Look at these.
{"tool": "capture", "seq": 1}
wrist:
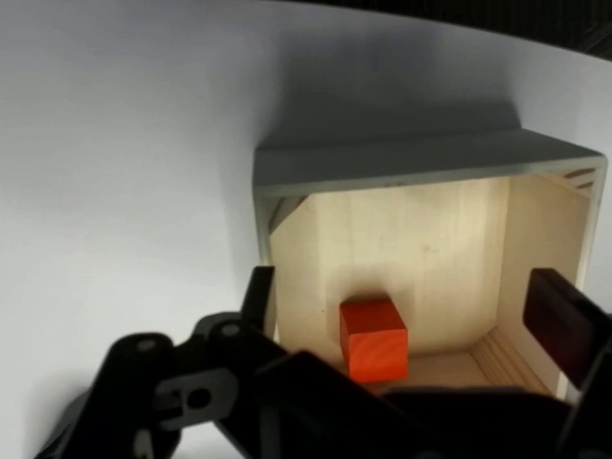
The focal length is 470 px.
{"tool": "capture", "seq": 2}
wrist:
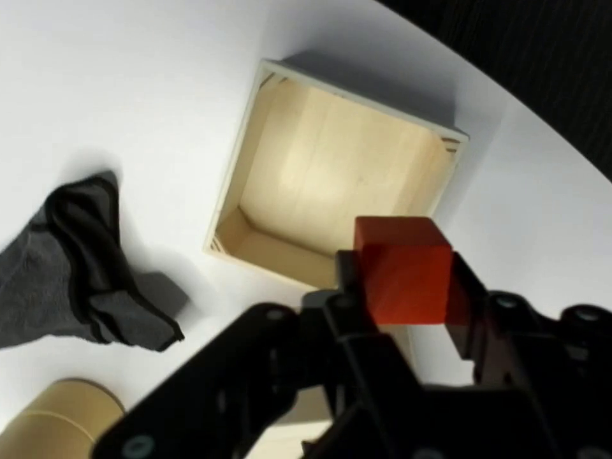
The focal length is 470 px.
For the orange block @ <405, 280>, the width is 32 millimeters.
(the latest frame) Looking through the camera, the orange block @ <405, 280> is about 156 millimeters away.
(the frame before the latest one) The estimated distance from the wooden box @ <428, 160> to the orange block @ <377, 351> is 103 millimeters.
